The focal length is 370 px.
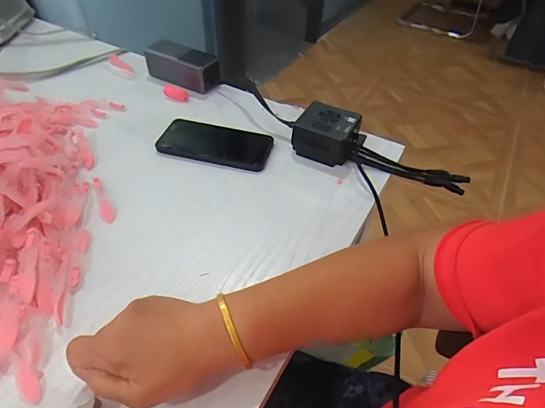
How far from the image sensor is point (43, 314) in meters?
0.34

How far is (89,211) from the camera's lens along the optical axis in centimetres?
43.9

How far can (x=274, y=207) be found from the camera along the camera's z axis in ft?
1.50

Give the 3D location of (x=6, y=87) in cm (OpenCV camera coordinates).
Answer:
(-45.1, -19.7, 62.2)

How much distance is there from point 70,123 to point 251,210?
32.9 centimetres

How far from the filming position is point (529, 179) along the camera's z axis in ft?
5.05

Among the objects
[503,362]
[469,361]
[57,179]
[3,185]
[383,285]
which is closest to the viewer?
[503,362]

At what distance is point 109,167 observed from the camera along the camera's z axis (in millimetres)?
495

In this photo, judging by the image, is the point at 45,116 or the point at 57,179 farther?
the point at 45,116

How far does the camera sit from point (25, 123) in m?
0.49

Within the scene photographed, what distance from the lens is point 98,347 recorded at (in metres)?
0.27

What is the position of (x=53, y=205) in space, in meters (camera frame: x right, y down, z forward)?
(-0.253, 0.002, 0.424)

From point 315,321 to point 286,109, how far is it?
15.42 inches

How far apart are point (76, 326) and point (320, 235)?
0.878 ft

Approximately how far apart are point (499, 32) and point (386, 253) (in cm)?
261.7

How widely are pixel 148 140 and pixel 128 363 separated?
0.36m

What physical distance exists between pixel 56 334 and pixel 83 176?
21.7cm

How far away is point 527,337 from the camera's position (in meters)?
0.23

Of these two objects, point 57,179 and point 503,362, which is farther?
point 57,179

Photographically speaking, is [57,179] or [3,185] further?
[57,179]

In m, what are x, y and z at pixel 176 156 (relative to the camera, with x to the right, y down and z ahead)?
(-0.135, -0.066, 0.516)

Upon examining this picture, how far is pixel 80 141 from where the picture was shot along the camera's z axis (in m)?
0.52

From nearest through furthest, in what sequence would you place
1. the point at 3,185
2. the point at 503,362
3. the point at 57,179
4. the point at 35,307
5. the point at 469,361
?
the point at 503,362 < the point at 469,361 < the point at 35,307 < the point at 3,185 < the point at 57,179
